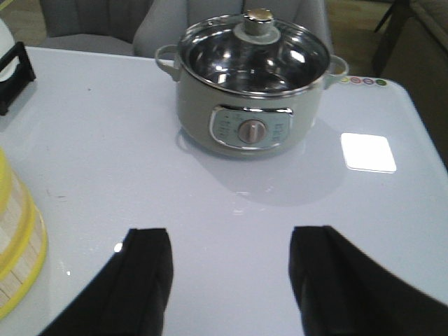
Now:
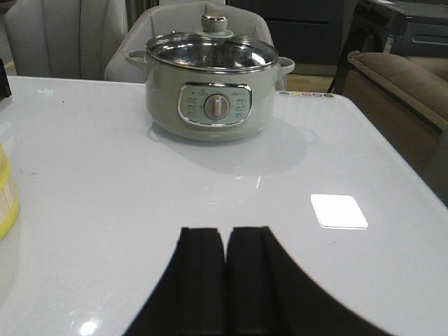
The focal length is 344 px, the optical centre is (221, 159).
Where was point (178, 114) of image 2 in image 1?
[209, 133]
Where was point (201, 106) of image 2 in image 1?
[235, 130]
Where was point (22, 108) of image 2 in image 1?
[48, 98]
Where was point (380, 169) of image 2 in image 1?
[428, 203]
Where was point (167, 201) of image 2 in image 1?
[194, 241]
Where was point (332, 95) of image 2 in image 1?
[386, 83]
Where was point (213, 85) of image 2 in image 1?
[249, 110]
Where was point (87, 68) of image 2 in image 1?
[116, 9]
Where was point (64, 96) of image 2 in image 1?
[91, 81]
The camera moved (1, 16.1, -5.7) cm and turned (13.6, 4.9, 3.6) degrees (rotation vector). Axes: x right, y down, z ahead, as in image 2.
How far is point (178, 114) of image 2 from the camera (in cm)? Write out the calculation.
Match in image 1: (209, 133)
Lens distortion: small
With the camera's turn undone = (209, 133) rotated by (-13.6, -4.9, -3.6) degrees = (180, 217)
Shift in y = 217 - 114 = 103 px
Pixels from centre = 217 - 159 = 58 px
Depth = (focal length · move down - pixels from centre · move ahead) / shift = (344 · 16.1 - 58 · (-5.7)) / 103 = (5538.4 - (-330.6)) / 103 = 5869 / 103 = 57.0 cm
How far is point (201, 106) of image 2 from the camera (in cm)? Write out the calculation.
Match in image 1: (235, 130)
Lens distortion: small
With the camera's turn undone = (235, 130) rotated by (-13.6, -4.9, -3.6) degrees = (206, 212)
Shift in y = 212 - 106 = 106 px
Pixels from centre = 212 - 159 = 53 px
Depth = (focal length · move down - pixels from centre · move ahead) / shift = (344 · 16.1 - 53 · (-5.7)) / 106 = (5538.4 - (-302.1)) / 106 = 5840.5 / 106 = 55.1 cm
